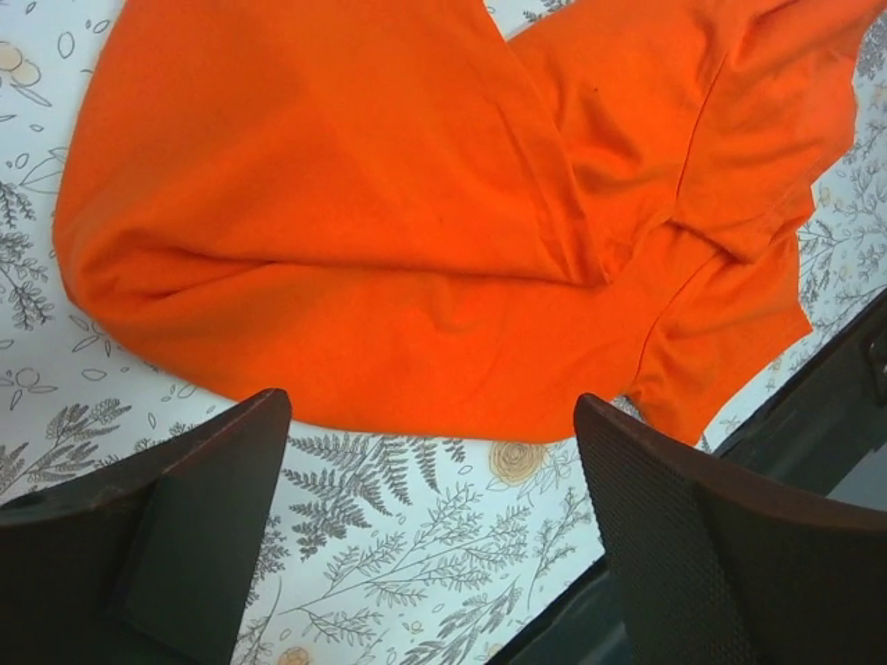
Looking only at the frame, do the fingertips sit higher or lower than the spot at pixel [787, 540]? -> The fingertips are higher in the frame.
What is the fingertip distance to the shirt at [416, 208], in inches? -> 4.9 in from the fingertips.
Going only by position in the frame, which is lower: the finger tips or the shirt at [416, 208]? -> The finger tips are lower in the frame.
